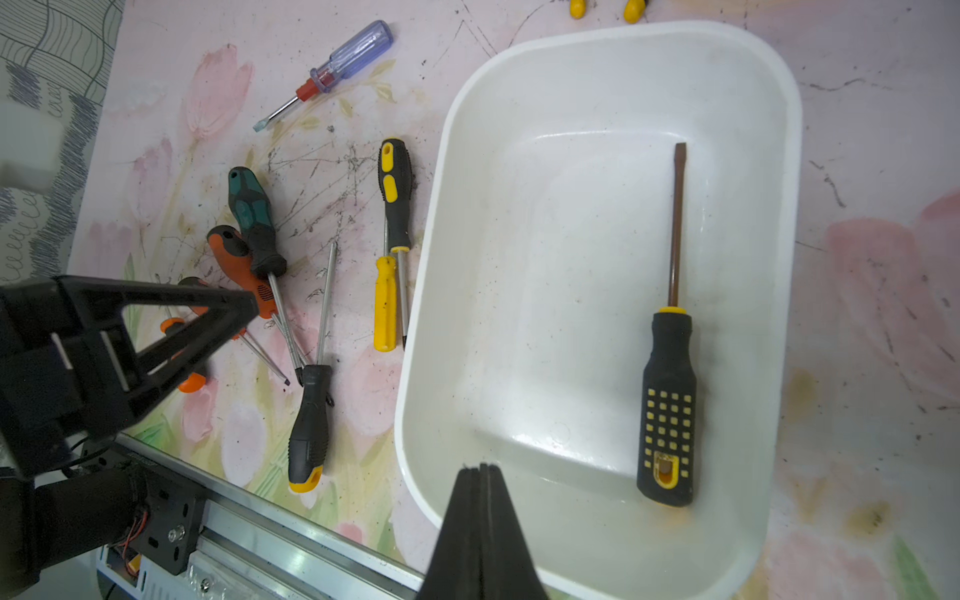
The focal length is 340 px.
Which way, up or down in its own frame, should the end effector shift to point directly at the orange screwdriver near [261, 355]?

down

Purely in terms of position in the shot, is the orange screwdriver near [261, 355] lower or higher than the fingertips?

higher

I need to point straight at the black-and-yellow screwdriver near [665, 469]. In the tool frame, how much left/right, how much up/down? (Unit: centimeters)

9.5 to the right / 6.2 down

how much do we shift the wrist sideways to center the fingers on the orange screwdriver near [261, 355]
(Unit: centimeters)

19.9 to the left

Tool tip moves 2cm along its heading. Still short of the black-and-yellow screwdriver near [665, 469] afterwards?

yes

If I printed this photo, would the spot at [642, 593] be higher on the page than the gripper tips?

no

